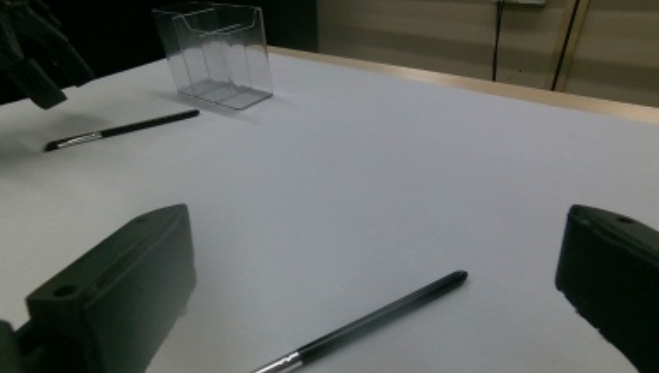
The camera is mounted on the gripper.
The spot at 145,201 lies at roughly 29.9 centimeters from the camera.
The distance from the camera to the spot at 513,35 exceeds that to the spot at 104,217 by 106.3 centimeters.
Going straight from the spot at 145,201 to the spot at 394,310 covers 21.5 centimeters.
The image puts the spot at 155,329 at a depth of 7.3 centimeters.
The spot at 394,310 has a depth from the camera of 19.4 centimeters.
